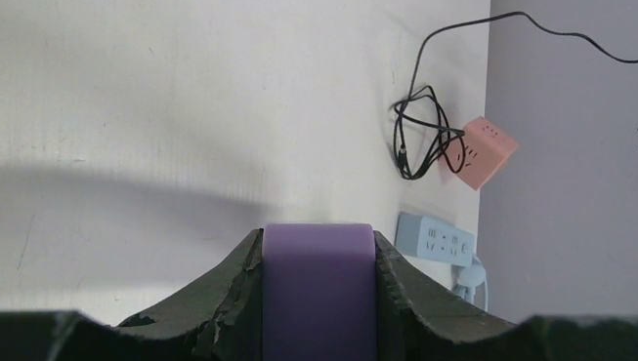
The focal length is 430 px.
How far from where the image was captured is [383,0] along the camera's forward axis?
0.47 meters

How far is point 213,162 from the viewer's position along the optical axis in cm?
28.6

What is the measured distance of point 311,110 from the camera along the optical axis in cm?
35.7

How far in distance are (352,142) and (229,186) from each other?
13.2cm

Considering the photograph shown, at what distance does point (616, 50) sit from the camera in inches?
22.64

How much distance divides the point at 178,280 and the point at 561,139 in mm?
529

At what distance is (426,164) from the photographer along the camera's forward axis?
44.4 cm

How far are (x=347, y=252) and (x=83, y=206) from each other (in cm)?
17.6

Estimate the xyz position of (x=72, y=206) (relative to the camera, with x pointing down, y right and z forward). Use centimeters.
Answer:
(1.4, -13.3, 22.6)

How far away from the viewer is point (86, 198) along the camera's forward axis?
23.1cm

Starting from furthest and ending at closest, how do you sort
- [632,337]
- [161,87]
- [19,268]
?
[161,87], [19,268], [632,337]

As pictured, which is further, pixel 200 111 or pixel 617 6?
pixel 617 6

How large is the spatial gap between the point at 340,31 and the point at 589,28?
0.41 metres

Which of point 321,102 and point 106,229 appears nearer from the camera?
point 106,229

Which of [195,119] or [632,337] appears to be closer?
[632,337]

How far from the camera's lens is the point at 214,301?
84mm

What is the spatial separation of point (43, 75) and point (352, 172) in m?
0.23

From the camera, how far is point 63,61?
0.784ft

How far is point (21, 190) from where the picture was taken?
213 mm

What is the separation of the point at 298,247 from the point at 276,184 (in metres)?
0.20

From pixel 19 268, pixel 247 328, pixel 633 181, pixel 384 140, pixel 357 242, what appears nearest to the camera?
pixel 247 328

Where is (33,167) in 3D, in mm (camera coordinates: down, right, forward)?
(-7, -148, 218)

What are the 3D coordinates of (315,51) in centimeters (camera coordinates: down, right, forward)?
(-11.4, -0.7, 37.6)
